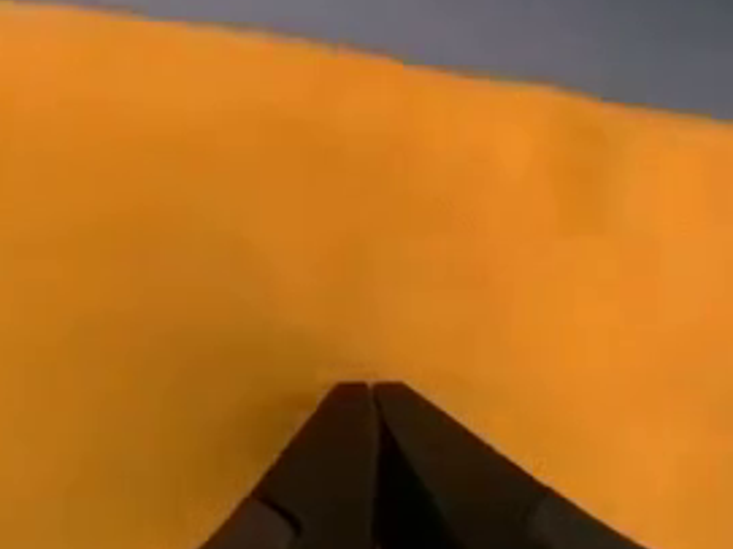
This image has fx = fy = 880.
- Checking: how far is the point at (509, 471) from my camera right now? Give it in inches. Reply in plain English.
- 3.2 in from the camera.
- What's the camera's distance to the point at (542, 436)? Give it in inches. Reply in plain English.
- Maybe 4.9 in.
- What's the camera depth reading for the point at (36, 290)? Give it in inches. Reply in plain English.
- About 4.1 in.
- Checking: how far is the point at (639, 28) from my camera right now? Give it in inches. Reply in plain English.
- The camera is 5.5 in from the point at (639, 28).
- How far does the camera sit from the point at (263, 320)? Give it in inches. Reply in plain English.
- Close to 4.5 in.
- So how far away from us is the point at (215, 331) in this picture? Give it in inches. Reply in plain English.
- It's roughly 4.4 in from the lens.
